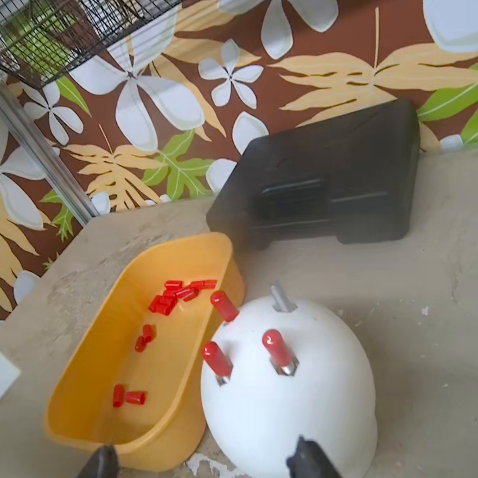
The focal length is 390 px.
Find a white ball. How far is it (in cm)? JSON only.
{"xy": [265, 408], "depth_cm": 22.0}
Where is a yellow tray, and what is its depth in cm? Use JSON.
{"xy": [156, 430], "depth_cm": 29.4}
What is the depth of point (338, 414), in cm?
22.0
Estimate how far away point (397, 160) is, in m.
0.397
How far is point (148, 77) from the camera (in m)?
0.629
